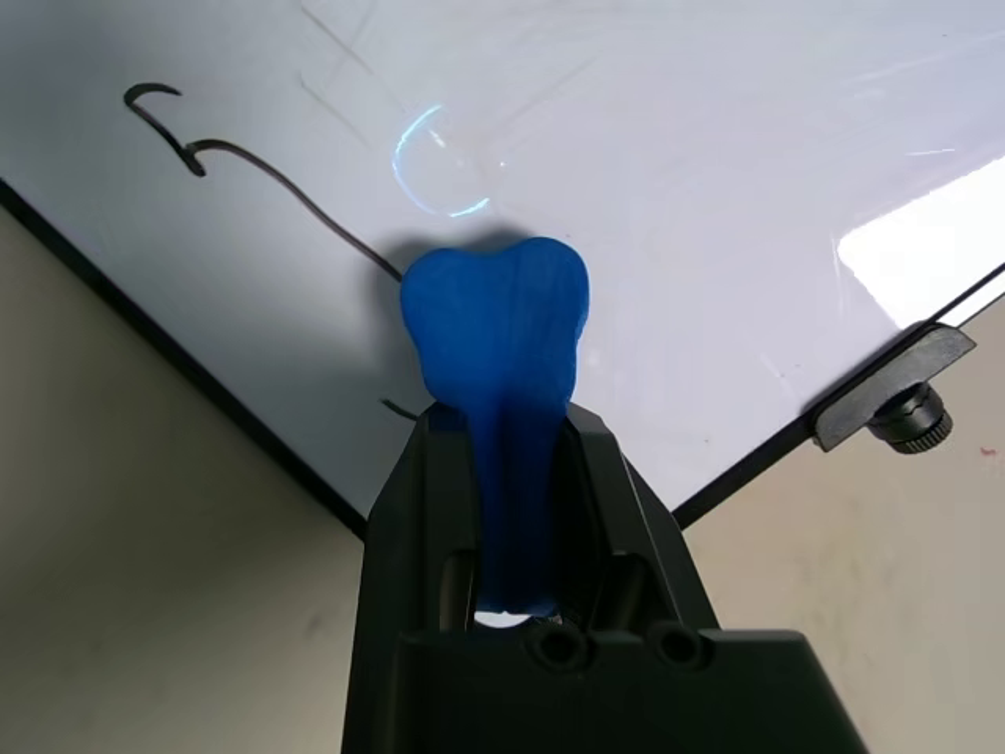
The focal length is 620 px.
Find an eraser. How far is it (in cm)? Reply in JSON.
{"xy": [495, 336], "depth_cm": 12.2}
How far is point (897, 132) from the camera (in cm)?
11.9
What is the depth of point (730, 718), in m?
0.060
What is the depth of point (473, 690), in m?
0.061
